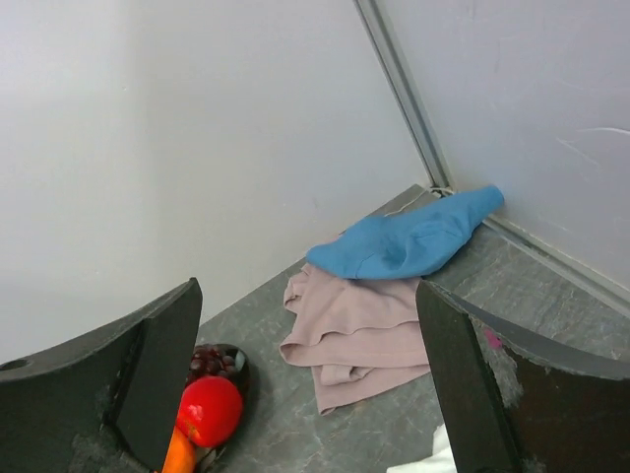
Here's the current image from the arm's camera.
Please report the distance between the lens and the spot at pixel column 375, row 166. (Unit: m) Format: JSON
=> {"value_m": 0.684}
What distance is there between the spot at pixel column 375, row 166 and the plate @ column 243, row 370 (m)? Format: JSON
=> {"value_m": 0.402}
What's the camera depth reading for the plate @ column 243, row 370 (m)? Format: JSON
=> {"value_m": 0.540}
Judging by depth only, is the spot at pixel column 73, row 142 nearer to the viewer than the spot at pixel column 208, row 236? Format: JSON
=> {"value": true}
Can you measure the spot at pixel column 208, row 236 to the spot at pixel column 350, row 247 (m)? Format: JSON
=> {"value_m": 0.249}
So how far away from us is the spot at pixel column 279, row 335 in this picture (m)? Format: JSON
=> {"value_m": 0.592}
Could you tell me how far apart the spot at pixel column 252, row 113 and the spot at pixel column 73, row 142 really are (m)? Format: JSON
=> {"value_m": 0.264}
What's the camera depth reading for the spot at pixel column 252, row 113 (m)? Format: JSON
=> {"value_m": 0.597}
